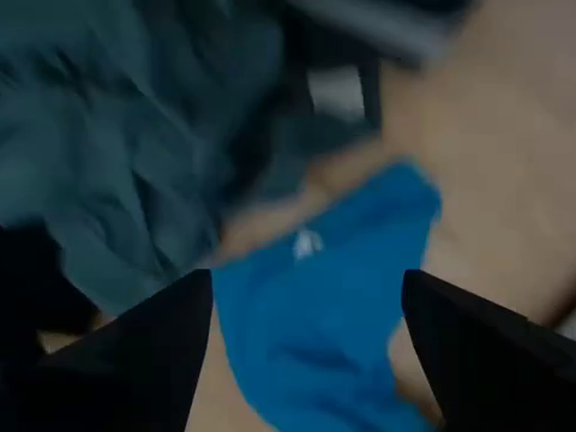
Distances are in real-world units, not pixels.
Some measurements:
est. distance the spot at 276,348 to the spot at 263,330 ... 0.02m
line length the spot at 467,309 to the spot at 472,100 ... 0.33m
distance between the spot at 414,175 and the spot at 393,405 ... 0.21m
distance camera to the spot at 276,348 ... 0.39m
